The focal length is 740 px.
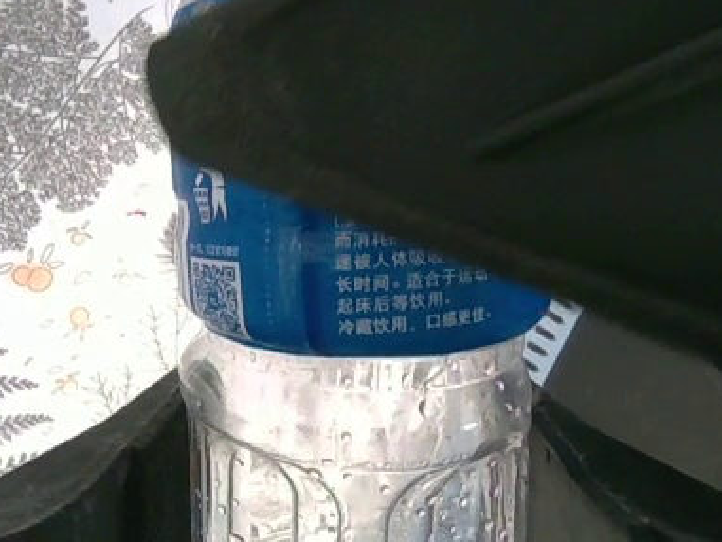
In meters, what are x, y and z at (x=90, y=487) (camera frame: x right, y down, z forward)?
(-0.031, 0.025, 0.084)

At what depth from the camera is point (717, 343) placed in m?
0.064

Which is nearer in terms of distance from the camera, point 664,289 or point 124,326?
point 664,289

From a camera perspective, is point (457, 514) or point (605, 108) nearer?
point (605, 108)

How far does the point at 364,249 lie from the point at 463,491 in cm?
4.1

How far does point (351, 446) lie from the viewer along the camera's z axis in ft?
0.344

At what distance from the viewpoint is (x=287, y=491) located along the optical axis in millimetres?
108

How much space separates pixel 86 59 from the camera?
12.61 inches

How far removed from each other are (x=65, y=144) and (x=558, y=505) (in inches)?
11.44

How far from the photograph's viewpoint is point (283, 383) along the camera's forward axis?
0.345ft

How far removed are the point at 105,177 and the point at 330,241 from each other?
265mm

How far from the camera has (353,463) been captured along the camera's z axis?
0.105 meters

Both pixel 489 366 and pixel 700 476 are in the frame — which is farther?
pixel 700 476

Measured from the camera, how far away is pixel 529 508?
0.353 ft

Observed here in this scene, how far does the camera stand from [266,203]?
9.5 cm

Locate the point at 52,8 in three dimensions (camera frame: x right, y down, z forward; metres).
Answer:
(-0.130, -0.111, 0.311)

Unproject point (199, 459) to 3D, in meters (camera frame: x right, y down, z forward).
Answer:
(-0.026, 0.031, 0.121)

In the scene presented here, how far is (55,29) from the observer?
1.026 ft

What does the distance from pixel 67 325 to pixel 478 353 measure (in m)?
0.276

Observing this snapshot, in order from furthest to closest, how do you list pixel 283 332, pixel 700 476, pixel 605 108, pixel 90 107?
pixel 700 476, pixel 90 107, pixel 283 332, pixel 605 108

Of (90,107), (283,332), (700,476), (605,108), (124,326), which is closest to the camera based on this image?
(605,108)
